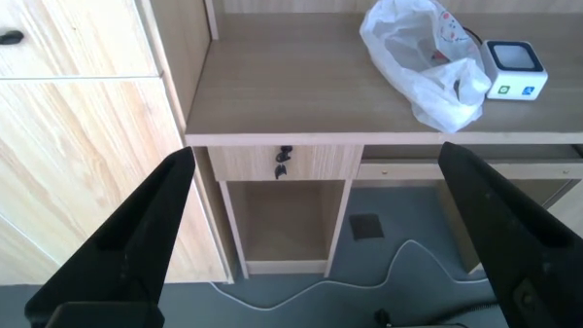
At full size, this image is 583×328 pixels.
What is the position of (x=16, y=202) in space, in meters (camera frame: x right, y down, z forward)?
(-0.568, 0.080, 0.636)

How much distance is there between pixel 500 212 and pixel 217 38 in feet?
2.442

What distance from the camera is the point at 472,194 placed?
108mm

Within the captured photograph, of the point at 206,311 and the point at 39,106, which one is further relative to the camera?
the point at 206,311

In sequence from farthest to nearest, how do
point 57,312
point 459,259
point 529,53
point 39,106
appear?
point 459,259 > point 529,53 > point 39,106 > point 57,312

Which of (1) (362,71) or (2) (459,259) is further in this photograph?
(2) (459,259)

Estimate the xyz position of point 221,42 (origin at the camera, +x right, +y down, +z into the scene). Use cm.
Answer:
(-16.2, -27.7, 72.7)

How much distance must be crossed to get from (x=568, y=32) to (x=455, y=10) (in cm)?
27.4

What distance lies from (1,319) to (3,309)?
0.028m

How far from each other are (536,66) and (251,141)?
55.0 centimetres

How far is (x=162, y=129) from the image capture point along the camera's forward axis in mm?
526

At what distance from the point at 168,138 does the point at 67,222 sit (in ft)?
1.227

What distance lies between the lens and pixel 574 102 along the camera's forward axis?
2.081 feet

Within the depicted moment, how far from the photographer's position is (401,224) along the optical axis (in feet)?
3.892

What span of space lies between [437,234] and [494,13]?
726mm

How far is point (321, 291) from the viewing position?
1029 millimetres

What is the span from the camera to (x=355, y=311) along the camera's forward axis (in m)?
0.995

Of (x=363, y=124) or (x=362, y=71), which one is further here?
(x=362, y=71)

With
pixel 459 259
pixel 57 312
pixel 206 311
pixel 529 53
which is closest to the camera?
pixel 57 312

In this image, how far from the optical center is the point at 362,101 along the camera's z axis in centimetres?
61.2

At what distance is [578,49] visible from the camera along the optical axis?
0.763 meters

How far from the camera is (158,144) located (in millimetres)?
548

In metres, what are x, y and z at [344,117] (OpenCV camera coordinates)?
(0.095, -0.084, 0.582)
